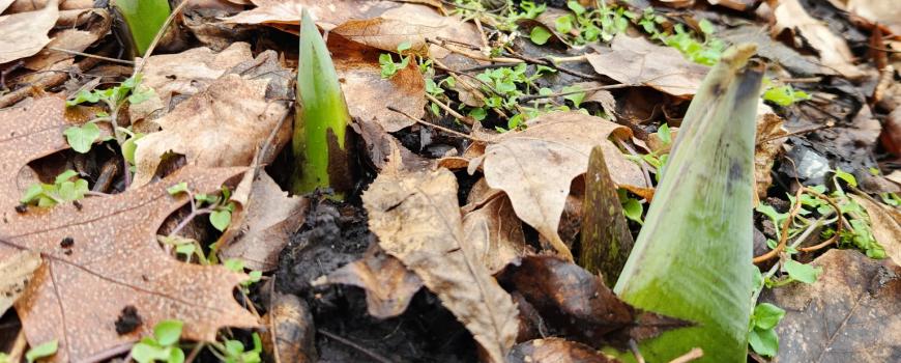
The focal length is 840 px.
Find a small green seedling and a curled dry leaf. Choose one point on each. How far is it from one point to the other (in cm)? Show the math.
Small green seedling: pixel (56, 191), depth ~ 32.1 cm
Curled dry leaf: pixel (581, 304), depth ~ 29.4 cm
Difference across the image ~ 20.1 cm
Depth difference = 32.1 - 29.4 = 2.7 cm
Straight-line distance = sqrt(difference across the image**2 + depth difference**2) = sqrt(20.1**2 + 2.7**2) = 20.3 cm
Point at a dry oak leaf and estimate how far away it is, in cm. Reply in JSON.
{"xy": [552, 166], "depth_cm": 34.2}
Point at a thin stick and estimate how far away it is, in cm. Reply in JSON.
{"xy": [436, 126], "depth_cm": 38.9}
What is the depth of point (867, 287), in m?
0.36
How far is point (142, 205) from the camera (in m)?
0.31
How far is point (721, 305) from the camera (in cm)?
27.9
